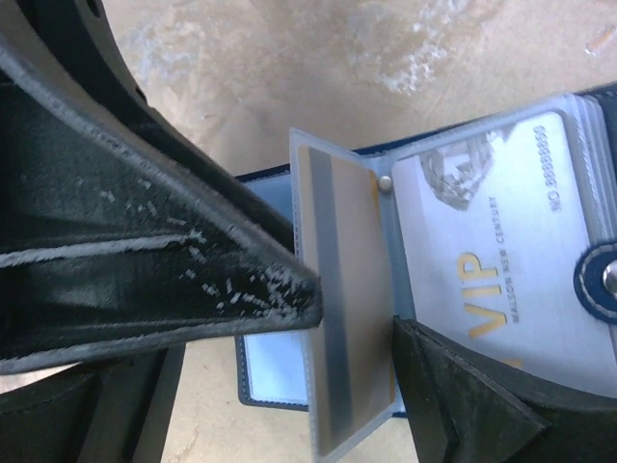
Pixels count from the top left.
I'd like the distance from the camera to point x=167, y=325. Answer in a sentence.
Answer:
The depth of point x=167, y=325 is 9.4 centimetres.
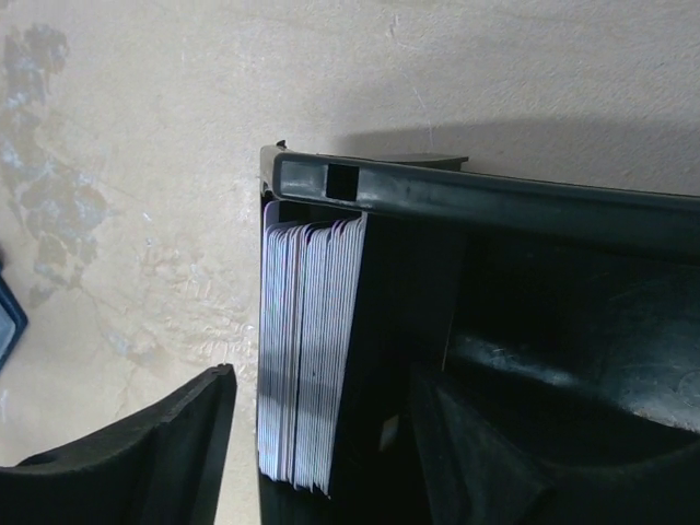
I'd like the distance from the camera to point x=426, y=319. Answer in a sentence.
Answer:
The depth of point x=426, y=319 is 14.6 centimetres.
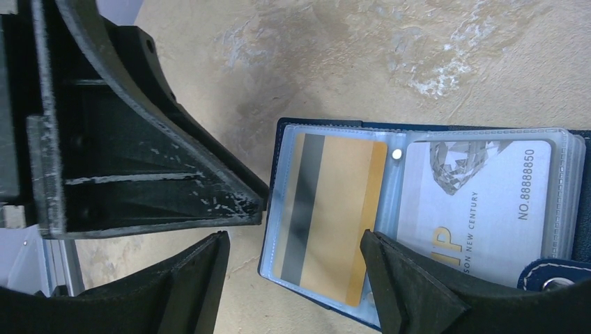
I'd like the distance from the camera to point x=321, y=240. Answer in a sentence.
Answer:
The depth of point x=321, y=240 is 16.5 centimetres.
